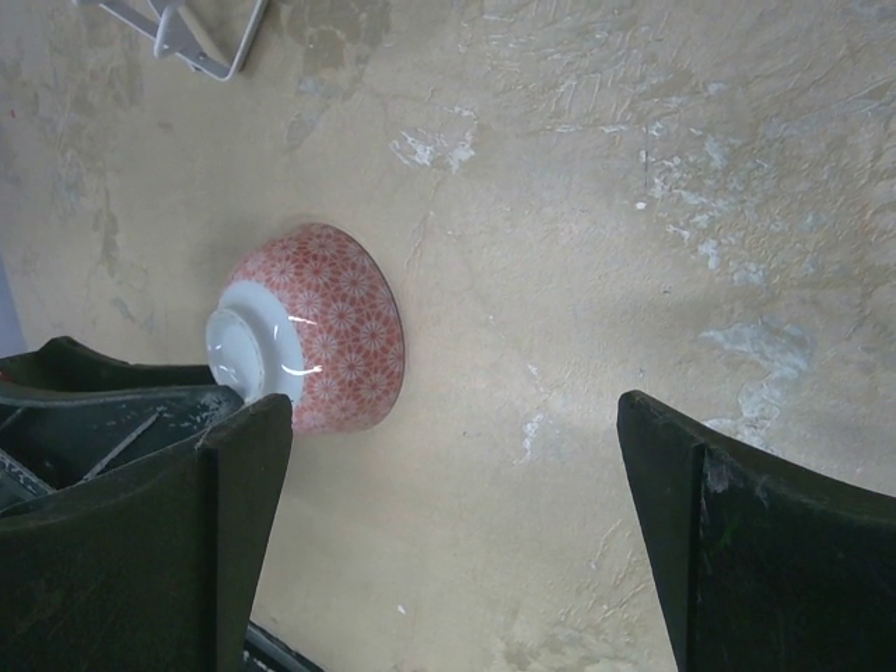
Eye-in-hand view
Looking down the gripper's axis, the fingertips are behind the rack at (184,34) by 20.9 centimeters.
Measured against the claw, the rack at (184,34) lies left.
